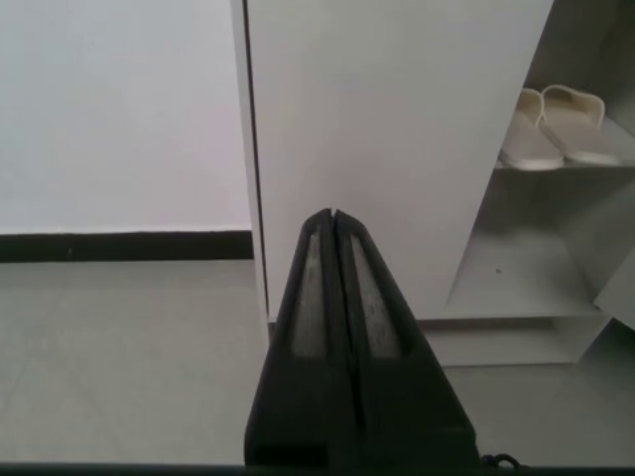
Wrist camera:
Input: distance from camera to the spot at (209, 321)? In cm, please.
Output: Roughly 74.0 cm
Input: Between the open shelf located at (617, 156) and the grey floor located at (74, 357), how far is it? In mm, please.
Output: Roughly 811 mm
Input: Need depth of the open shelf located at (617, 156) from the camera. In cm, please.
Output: Roughly 50.6 cm
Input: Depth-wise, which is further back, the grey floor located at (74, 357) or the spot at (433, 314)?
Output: The grey floor located at (74, 357)
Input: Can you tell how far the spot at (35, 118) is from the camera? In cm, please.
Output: Roughly 63.7 cm
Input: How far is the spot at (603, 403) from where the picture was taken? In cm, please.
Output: Roughly 67.7 cm
